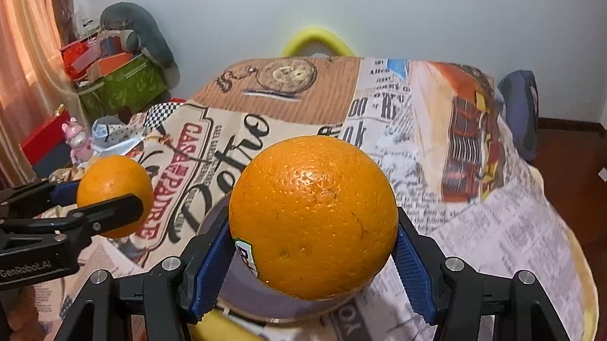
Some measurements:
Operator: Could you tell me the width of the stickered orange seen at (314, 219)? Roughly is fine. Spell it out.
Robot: six centimetres
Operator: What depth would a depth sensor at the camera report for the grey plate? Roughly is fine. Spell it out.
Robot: twenty-one centimetres
